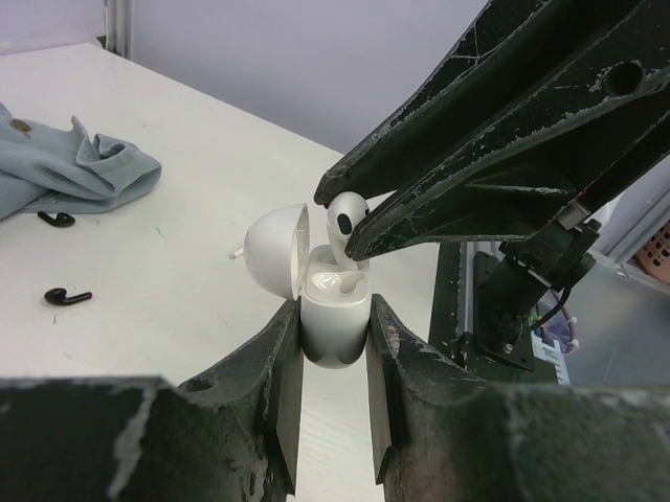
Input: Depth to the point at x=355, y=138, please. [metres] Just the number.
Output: 0.77
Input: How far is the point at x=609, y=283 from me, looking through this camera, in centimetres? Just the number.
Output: 67
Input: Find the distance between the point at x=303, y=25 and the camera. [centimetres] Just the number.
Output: 69
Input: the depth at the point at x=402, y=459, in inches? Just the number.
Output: 3
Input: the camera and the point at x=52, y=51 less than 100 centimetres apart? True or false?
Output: True.
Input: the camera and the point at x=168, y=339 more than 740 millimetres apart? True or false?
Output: False.
